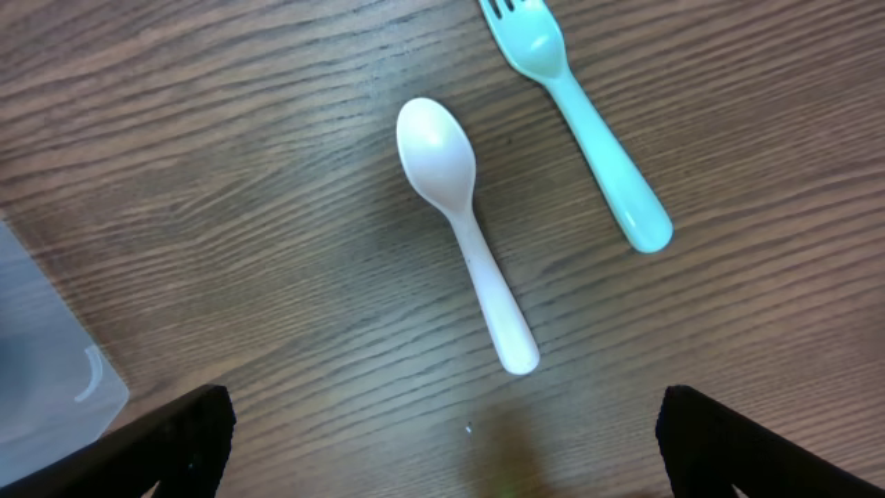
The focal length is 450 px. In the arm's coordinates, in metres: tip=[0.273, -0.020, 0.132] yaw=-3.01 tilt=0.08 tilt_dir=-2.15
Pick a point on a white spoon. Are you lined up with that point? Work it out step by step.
White spoon: pixel (437, 158)
Going straight down, the gripper lands at: (425, 216)
Gap right in the image ≈ 0.006 m
Gap up in the image ≈ 0.031 m
Image right, in the arm's axes = (cos(yaw), sin(yaw)) = (cos(-3.01), sin(-3.01)) = (-0.991, -0.131)
Image up, in the arm's axes = (-sin(yaw), cos(yaw)) = (0.131, -0.991)
Move = gap right * image right + gap up * image up = 0.006 * (-0.991, -0.131) + 0.031 * (0.131, -0.991) = (-0.002, -0.032) m
Target = tip + move = (0.273, -0.020) + (-0.002, -0.032) = (0.271, -0.052) m
Distance to move = sqrt((-0.002)^2 + (-0.032)^2) = 0.032 m
Lined up (within 0.02 m)? 0.032 >= 0.02, so no
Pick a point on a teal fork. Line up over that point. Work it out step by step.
Teal fork: pixel (523, 26)
Going straight down, the gripper lands at: (425, 216)
Gap right in the image ≈ 0.043 m
Gap up in the image ≈ 0.086 m
Image right, in the arm's axes = (cos(yaw), sin(yaw)) = (cos(-3.01), sin(-3.01)) = (-0.991, -0.131)
Image up, in the arm's axes = (-sin(yaw), cos(yaw)) = (0.131, -0.991)
Move = gap right * image right + gap up * image up = 0.043 * (-0.991, -0.131) + 0.086 * (0.131, -0.991) = (-0.031, -0.091) m
Target = tip + move = (0.273, -0.020) + (-0.031, -0.091) = (0.242, -0.111) m
Distance to move = sqrt((-0.031)^2 + (-0.091)^2) = 0.096 m
Already lined up (within 0.02 m)? 0.096 >= 0.02, so no
